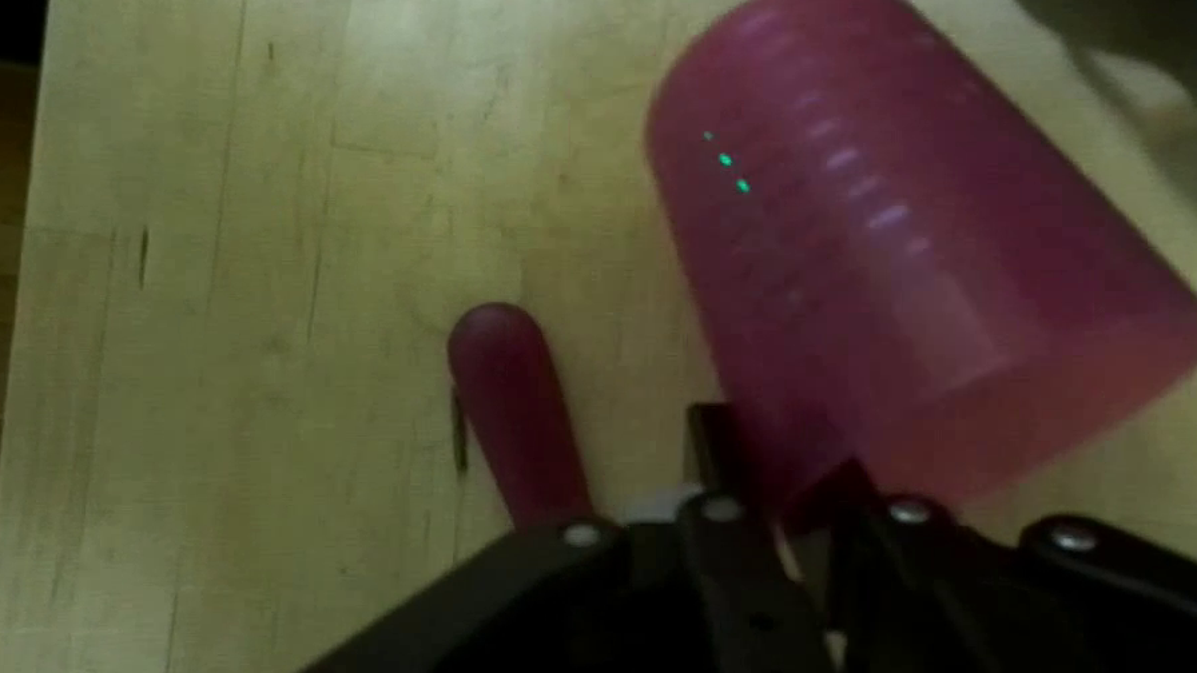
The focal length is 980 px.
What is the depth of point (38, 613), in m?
0.225
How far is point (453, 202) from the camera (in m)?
0.220
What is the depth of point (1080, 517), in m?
0.124
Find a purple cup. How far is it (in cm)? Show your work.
Location: (890, 219)
Edge pixels: (706, 338), (1053, 145)
Span in pixels = √((1053 - 706)² + (338 - 145)²) = 397 px
True span ≈ 6.1 cm
Distance from the camera = focal length · true span / span in pixels = 980 · 6.1 / 397 = 15.1 cm
